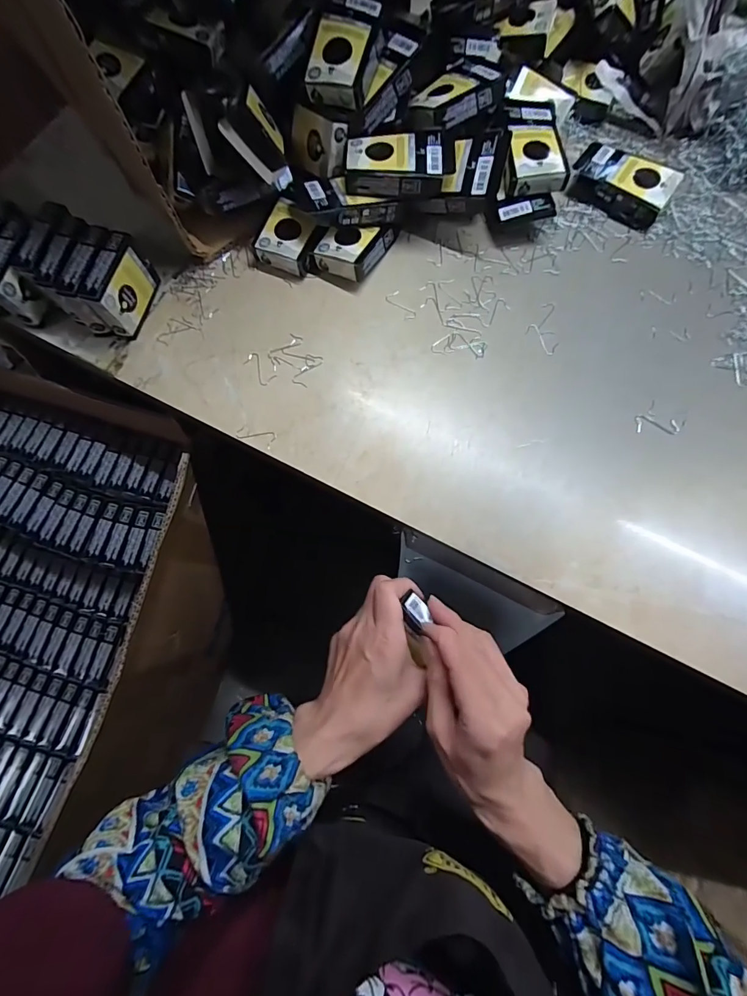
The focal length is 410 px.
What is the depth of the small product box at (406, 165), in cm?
37.8
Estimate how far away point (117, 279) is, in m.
0.369
